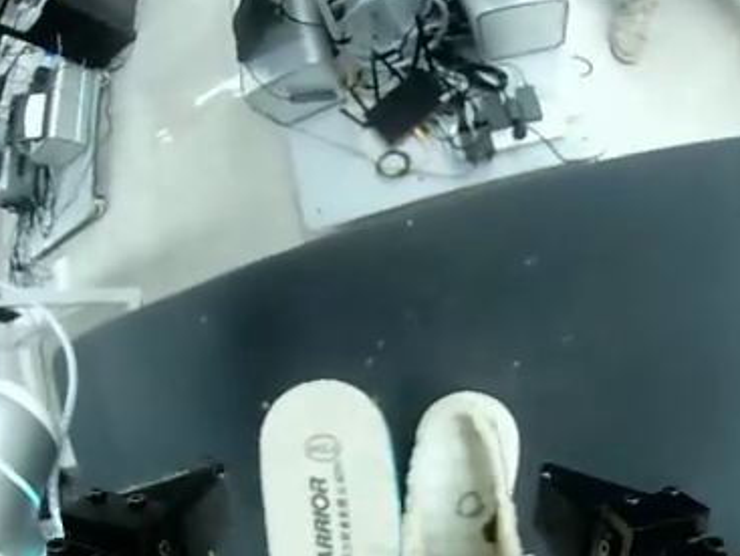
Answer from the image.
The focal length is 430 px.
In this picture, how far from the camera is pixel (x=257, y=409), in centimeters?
It's 38.2 cm away.

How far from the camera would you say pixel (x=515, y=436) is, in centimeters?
The camera is 29.7 cm from pixel (x=515, y=436).

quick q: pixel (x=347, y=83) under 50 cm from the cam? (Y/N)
N.

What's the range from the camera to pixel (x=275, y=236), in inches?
About 47.2 in from the camera.

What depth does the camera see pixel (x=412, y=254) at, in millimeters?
It's roughly 339 mm from the lens.

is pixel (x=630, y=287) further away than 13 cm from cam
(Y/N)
Y.

